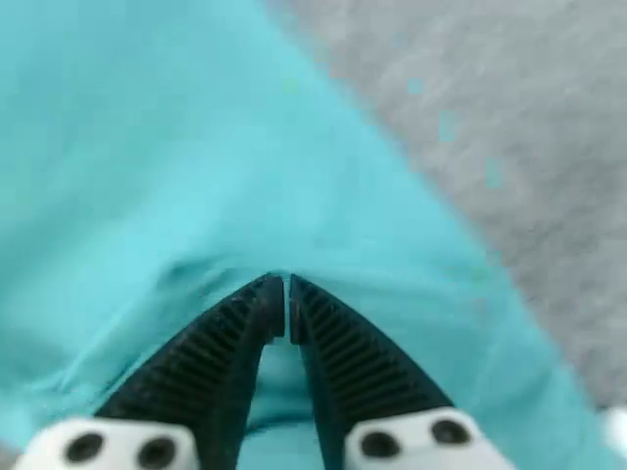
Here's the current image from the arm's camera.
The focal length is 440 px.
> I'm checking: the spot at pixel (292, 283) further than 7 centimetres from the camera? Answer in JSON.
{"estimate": true}
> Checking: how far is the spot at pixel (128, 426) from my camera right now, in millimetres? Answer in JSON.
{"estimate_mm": 75}
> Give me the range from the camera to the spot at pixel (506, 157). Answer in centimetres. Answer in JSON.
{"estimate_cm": 13.1}
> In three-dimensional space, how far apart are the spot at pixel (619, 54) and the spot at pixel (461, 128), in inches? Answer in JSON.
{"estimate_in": 2.0}
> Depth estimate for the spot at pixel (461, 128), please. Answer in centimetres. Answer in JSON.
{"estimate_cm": 12.7}
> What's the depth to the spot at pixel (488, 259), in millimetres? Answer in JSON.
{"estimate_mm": 136}
